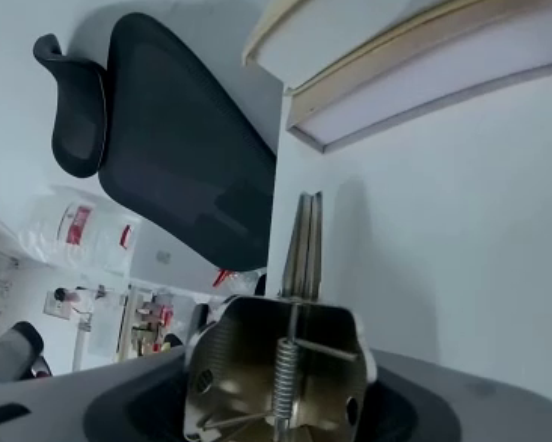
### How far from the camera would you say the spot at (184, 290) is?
1.003 m

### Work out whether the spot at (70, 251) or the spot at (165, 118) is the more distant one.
the spot at (70, 251)

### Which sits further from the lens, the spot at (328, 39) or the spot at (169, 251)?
the spot at (169, 251)

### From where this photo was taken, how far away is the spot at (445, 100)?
0.109 m

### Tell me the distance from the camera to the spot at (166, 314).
1.572 m

